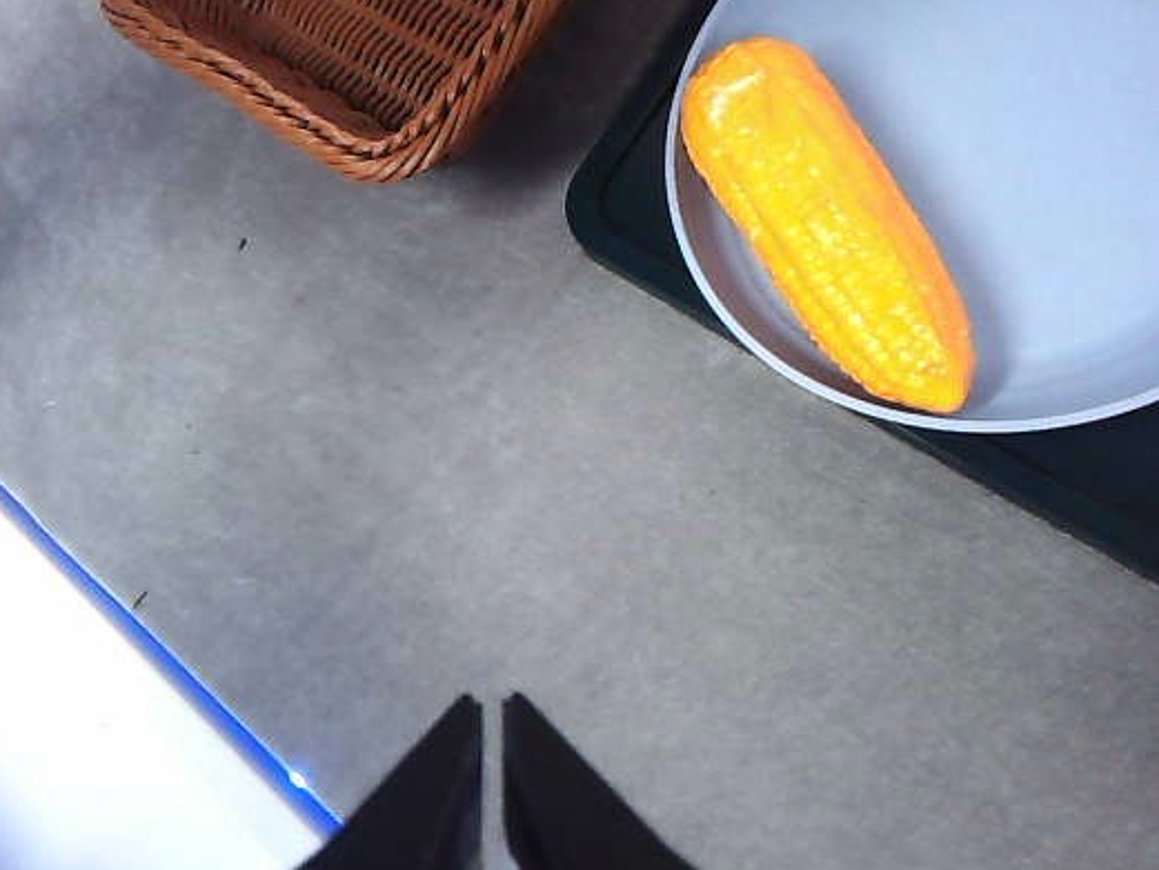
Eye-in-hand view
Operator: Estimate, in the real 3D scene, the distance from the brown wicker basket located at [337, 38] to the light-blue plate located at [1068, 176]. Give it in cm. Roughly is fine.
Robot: 29 centimeters
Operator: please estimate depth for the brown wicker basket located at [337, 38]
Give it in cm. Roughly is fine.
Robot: 43 centimeters
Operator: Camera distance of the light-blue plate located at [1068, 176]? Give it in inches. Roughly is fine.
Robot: 12 inches
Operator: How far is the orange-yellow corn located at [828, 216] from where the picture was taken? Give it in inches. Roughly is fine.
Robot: 12 inches
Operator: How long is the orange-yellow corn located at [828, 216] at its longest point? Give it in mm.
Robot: 133 millimeters
